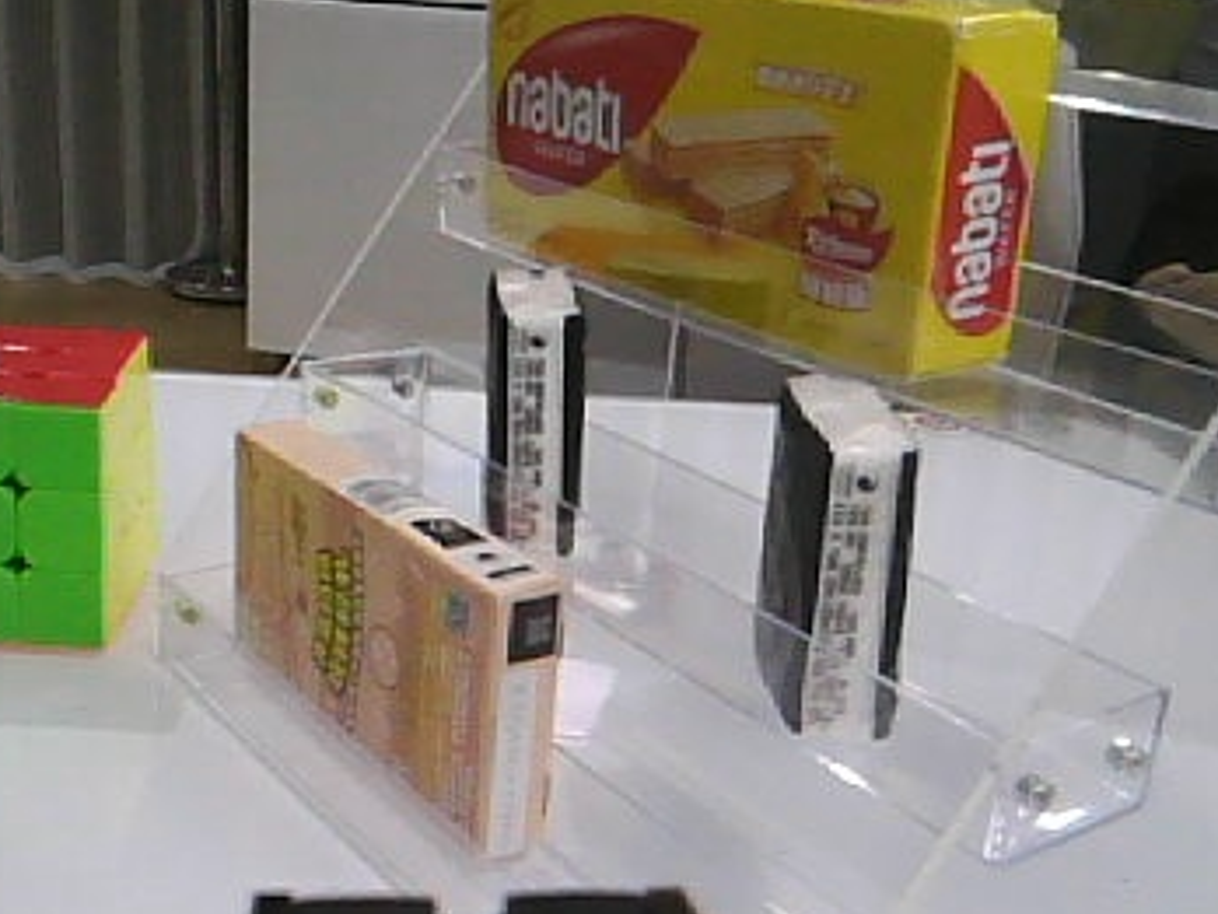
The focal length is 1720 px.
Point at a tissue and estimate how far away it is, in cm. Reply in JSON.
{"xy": [841, 565], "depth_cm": 39.8}
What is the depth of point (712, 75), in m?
0.483
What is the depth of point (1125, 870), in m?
0.513
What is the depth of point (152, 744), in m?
0.552
